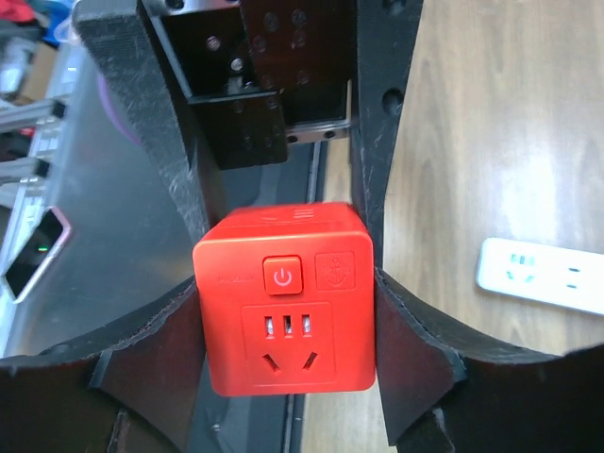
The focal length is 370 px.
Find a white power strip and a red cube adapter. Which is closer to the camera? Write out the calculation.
White power strip: pixel (564, 277), depth ≈ 28.0 cm
Red cube adapter: pixel (284, 273), depth ≈ 12.3 cm
Compare the depths: 12.3 < 28.0
Answer: red cube adapter
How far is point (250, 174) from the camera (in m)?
0.469
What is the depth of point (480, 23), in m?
0.391
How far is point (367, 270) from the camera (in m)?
0.124
